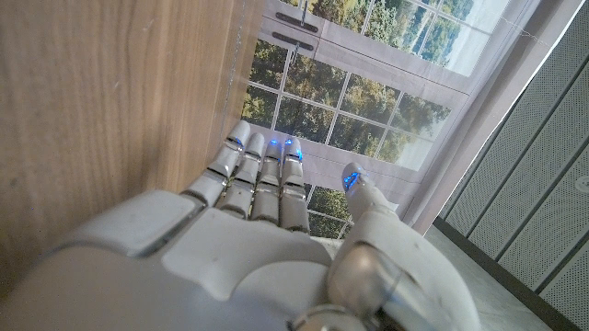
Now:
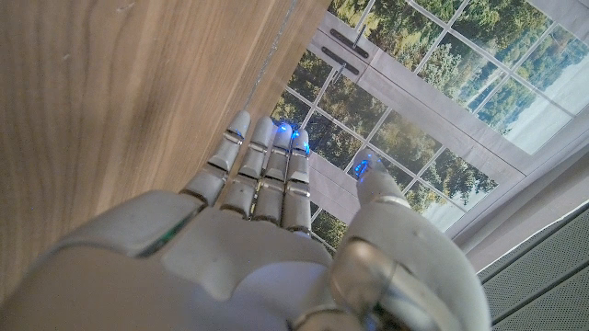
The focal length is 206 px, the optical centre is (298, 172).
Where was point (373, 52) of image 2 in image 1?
[321, 25]
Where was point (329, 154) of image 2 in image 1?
[307, 132]
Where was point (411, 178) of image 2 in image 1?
[384, 129]
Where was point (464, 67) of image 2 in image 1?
[400, 17]
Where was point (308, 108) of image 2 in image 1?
[276, 95]
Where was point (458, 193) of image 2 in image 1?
[423, 128]
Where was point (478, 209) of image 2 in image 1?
[441, 135]
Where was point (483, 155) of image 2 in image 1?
[434, 89]
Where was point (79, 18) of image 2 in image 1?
[122, 44]
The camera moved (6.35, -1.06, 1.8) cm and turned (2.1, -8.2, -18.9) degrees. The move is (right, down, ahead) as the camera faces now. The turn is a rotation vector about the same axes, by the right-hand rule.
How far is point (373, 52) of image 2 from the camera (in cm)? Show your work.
Same point in image 1: (321, 25)
Lens distortion: small, but non-square pixels can throw off triangulation
Depth by eye ≈ 56.4 cm
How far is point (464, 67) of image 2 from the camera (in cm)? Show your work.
Same point in image 1: (400, 17)
Lens distortion: small, but non-square pixels can throw off triangulation
Depth by eye ≈ 53.8 cm
